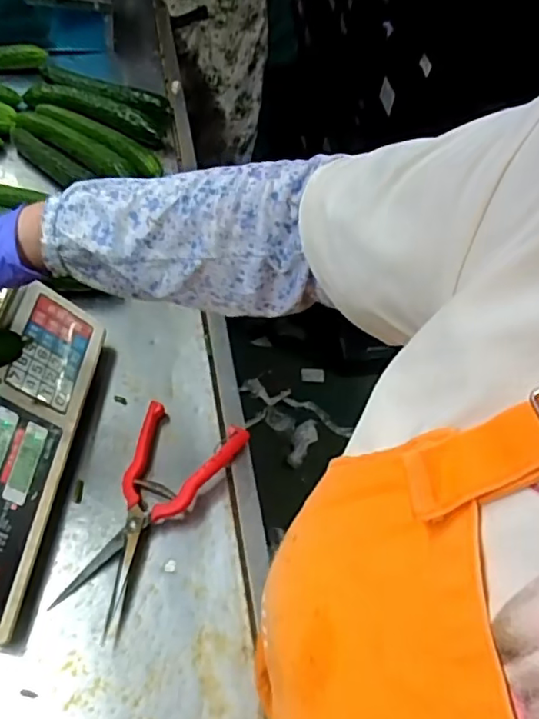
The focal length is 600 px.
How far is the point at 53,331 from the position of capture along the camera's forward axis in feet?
1.952

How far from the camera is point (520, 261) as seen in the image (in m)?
0.235

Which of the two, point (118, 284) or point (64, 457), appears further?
point (64, 457)

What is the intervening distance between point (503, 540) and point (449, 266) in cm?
13.4

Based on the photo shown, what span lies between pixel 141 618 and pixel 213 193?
36.1 cm

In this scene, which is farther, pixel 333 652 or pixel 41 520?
pixel 41 520

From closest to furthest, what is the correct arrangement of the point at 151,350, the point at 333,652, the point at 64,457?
1. the point at 333,652
2. the point at 64,457
3. the point at 151,350

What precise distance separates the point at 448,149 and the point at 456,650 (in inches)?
9.00

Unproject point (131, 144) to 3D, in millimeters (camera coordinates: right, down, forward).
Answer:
(-194, -300, 815)

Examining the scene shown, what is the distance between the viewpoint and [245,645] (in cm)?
50.0

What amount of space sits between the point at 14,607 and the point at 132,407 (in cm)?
22.6

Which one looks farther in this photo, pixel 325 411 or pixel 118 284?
pixel 325 411

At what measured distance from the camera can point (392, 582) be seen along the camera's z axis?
0.226 metres

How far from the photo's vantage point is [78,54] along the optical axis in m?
0.991

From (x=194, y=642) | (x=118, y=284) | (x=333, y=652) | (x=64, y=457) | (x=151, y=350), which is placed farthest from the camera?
(x=151, y=350)

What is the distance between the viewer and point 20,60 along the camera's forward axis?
919 mm

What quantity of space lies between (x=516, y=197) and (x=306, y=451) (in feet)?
4.208

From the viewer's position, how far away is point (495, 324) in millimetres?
237

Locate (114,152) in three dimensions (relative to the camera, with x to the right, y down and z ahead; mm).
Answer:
(-214, -283, 797)

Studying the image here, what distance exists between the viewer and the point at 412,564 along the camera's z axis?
22.3cm

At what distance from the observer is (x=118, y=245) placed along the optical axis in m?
0.404

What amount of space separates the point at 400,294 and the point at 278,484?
115.7cm

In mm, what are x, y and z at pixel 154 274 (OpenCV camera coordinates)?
(-84, -61, 422)
